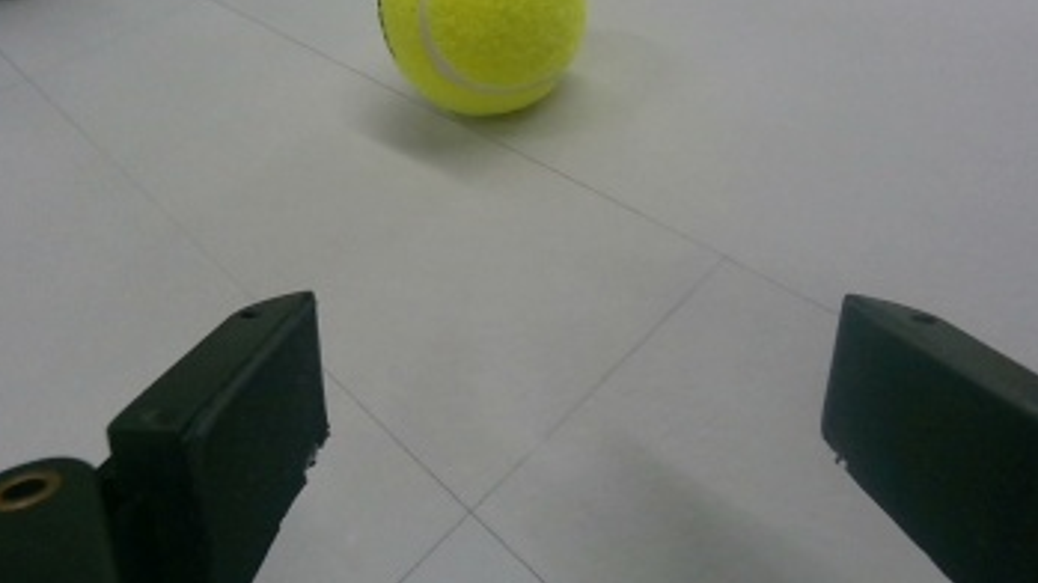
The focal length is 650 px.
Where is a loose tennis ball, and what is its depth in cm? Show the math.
Pixel: (480, 22)
Endpoints: (382, 28), (584, 28)
Size in pixels = 584 - 382 = 202 px
Actual size: about 6.1 cm
Distance from the camera = focal length * actual size / size in pixels = 650 * 6.1 / 202 = 19.6 cm
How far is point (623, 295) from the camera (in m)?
0.167
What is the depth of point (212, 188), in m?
0.219
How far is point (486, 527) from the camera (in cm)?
13.2
